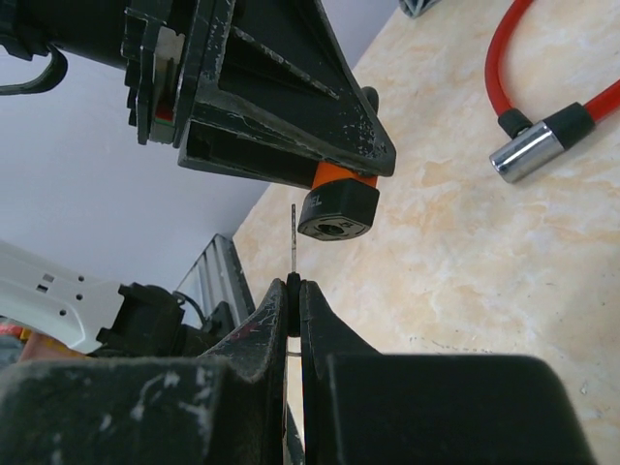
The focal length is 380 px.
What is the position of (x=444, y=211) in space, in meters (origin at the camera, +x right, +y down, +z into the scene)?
(0.109, -0.020, 0.308)

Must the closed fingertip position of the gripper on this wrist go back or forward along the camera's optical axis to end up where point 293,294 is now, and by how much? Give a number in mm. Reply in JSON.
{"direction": "back", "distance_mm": 22}

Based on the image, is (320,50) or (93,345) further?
(93,345)

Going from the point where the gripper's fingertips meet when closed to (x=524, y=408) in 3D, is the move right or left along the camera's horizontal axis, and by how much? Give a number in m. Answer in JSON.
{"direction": "right", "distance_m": 0.022}

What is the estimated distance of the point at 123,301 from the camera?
37.5 centimetres

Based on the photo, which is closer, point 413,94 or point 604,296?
point 604,296

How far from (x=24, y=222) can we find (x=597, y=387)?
746mm

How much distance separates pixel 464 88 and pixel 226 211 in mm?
474

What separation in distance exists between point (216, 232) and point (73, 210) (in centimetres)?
24.1

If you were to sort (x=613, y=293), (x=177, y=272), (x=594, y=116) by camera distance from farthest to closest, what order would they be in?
1. (x=177, y=272)
2. (x=594, y=116)
3. (x=613, y=293)

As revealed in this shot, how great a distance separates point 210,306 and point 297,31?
503 mm

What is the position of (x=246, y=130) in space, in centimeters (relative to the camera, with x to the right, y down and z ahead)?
(-2.1, -3.5, 12.6)

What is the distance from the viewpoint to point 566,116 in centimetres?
23.7

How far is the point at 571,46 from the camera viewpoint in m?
0.29

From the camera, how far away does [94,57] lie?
134mm

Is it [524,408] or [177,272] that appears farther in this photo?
[177,272]

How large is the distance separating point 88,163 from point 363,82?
449 millimetres

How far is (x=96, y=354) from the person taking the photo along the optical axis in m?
0.36

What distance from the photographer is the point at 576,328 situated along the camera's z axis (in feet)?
0.65

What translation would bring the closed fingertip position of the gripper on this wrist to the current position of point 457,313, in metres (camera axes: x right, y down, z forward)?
(0.104, 0.032, 0.106)

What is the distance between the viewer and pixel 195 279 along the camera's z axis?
693 millimetres

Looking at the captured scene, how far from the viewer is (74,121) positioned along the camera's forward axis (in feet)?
1.87

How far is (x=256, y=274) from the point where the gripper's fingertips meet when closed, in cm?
37.5

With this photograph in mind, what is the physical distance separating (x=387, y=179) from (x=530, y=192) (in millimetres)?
152

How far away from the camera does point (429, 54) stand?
444 mm

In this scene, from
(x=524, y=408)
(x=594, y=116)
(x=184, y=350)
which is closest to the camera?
(x=524, y=408)

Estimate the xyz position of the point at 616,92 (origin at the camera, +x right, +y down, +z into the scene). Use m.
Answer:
(0.187, -0.087, 0.229)
